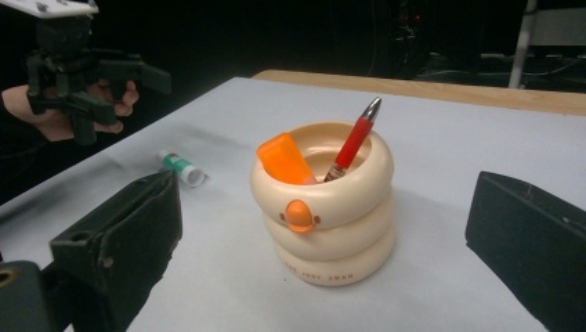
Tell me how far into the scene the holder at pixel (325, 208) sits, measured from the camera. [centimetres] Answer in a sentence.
Seen from the camera, the holder at pixel (325, 208) lies at a depth of 17.9 cm.
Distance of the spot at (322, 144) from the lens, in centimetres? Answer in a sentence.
Measured from the camera, the spot at (322, 144) is 25.6 cm away.
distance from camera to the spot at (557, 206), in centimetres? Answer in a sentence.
The spot at (557, 206) appears at a camera distance of 6.5 cm.
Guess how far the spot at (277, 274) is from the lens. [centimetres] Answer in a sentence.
In camera coordinates, the spot at (277, 274) has a depth of 25.4 cm.
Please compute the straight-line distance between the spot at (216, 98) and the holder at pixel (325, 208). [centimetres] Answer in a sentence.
The direct distance between the spot at (216, 98) and the holder at pixel (325, 208) works out to 50.2 cm.
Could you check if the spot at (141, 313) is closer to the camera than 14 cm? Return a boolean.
false
